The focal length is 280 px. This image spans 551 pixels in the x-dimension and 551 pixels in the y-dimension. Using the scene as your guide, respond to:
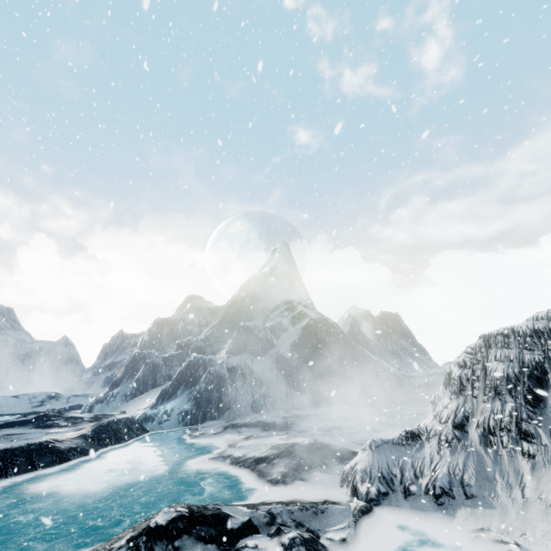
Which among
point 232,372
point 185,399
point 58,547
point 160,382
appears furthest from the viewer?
point 160,382

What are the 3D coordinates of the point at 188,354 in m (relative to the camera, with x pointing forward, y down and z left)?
(43.38, 12.40, 13.62)

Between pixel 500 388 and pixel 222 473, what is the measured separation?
10.6 metres

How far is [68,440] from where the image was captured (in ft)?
51.2

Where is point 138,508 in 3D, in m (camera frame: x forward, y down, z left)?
(8.73, 7.38, 4.35)

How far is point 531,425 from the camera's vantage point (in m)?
7.69

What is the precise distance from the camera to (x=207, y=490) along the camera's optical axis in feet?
32.3

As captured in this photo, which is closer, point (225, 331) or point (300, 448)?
point (300, 448)

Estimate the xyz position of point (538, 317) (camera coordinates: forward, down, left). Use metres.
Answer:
(9.66, 1.46, -9.22)

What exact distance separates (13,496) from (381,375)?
31.2 meters

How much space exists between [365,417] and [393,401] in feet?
31.5

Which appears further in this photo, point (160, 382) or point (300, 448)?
point (160, 382)

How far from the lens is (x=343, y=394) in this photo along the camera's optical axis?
2784cm

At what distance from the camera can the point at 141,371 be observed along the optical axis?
3581 centimetres

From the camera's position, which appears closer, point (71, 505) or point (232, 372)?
point (71, 505)

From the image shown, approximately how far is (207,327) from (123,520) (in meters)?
46.9

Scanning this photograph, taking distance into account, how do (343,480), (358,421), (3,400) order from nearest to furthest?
(343,480) < (358,421) < (3,400)

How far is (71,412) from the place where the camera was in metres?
35.5

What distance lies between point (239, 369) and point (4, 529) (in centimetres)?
2323

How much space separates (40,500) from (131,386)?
26957 mm

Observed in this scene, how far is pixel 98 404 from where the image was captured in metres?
31.0

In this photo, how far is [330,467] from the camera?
10.2m

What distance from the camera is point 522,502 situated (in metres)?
6.50
